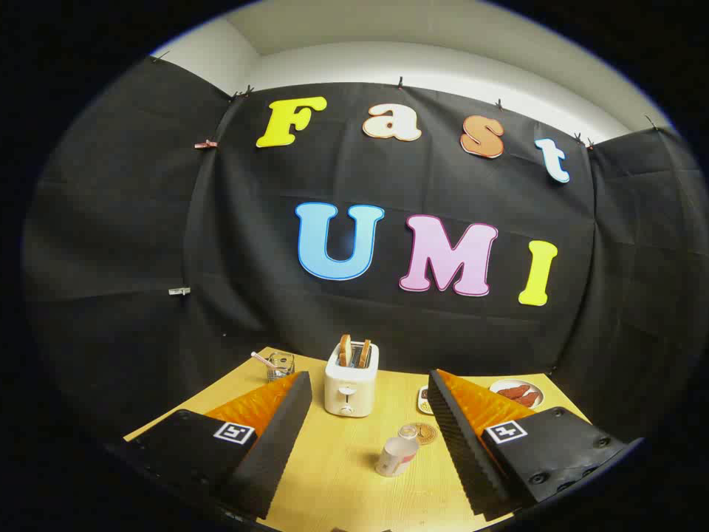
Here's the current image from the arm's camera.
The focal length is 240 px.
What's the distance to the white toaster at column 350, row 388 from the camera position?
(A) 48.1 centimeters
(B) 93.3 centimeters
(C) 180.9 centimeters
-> (A) 48.1 centimeters
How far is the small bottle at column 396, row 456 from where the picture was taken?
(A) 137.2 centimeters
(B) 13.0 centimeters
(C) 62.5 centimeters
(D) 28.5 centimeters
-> (D) 28.5 centimeters
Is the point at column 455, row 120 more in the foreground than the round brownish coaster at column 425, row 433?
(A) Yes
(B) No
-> (B) No
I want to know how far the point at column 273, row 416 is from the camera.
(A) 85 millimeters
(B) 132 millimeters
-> (A) 85 millimeters
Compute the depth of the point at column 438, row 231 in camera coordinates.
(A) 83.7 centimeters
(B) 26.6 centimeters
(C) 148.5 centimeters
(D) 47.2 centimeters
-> (A) 83.7 centimeters
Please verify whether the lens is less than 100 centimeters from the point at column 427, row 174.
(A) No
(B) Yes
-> (B) Yes
